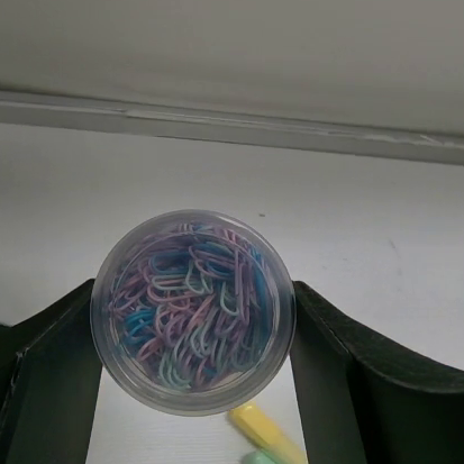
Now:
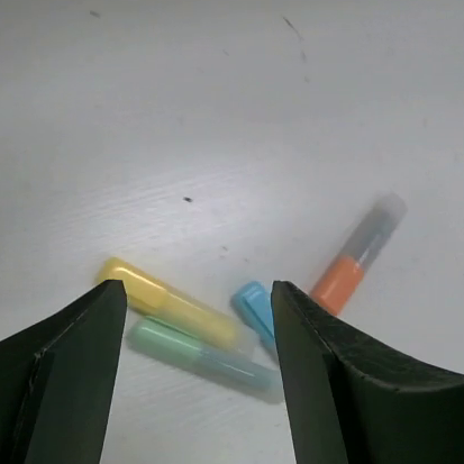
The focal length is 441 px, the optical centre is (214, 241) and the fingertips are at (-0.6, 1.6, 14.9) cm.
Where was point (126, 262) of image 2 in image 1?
[255, 402]
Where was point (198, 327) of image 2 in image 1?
out of view
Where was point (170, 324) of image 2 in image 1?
[277, 460]
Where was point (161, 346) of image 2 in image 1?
out of view
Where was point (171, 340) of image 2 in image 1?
out of view
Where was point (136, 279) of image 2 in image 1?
[260, 418]
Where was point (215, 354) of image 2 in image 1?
out of view
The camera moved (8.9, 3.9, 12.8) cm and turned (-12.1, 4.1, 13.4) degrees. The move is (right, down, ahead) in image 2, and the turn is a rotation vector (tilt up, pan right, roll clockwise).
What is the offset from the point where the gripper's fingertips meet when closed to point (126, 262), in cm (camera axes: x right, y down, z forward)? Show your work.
Match in image 1: (255, 402)
Lens distortion: small
Corrected for the turn = (255, 402) rotated by (12.1, -4.1, -13.4) degrees = (246, 293)
Parallax in x = 246 - 126 = 120 px
Pixels from centre = 246 - 214 = 32 px
Depth = (focal length * move right - pixels from centre * move ahead) / parallax = (441 * 8.9 - 32 * 12.8) / 120 = (3924.9 - 409.6) / 120 = 3515.3 / 120 = 29.3 cm
Right of the camera = (x - centre x) * depth / focal length = (126 - 214) * 29.3 / 441 = -5.8 cm
Down from the camera = (y - centre y) * depth / focal length = (262 - 241) * 29.3 / 441 = 1.4 cm
Offset = (right, down, depth) - fingertips = (-5.8, 1.4, 29.3) - (-0.6, 1.6, 14.9) = (-5.2, -0.2, 14.4) cm
If I closed now, would that point be between the fingertips? no
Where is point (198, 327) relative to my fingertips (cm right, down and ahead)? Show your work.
Match in image 1: out of view, so can't triangulate
Depth by eye: about 29.4 cm
Right of the camera = (x - centre x) * depth / focal length = (198 - 214) * 29.4 / 441 = -1.1 cm
Down from the camera = (y - centre y) * depth / focal length = (327 - 241) * 29.4 / 441 = 5.7 cm
Offset = (right, down, depth) - fingertips = (-1.1, 5.7, 29.4) - (-0.6, 1.6, 14.9) = (-0.5, 4.1, 14.5) cm
If I closed now, would that point be between the fingertips? no
